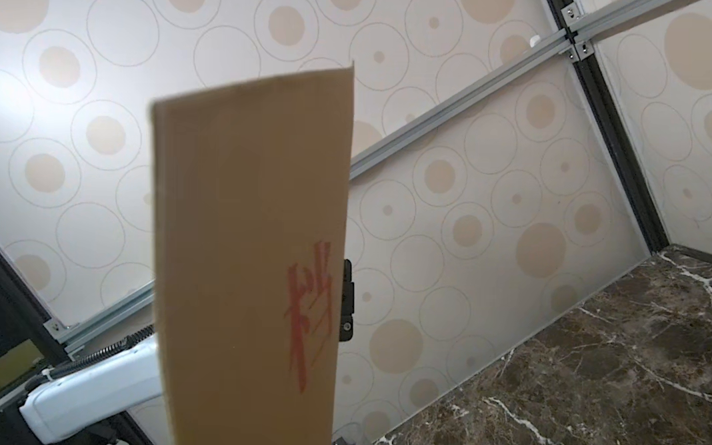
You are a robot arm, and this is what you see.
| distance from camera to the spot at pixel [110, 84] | 0.765 metres |
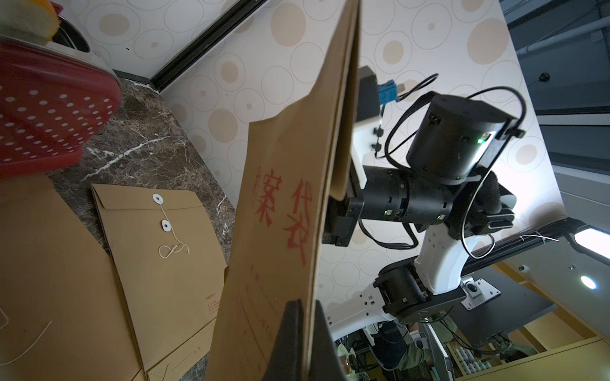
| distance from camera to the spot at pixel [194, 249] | 0.492 metres |
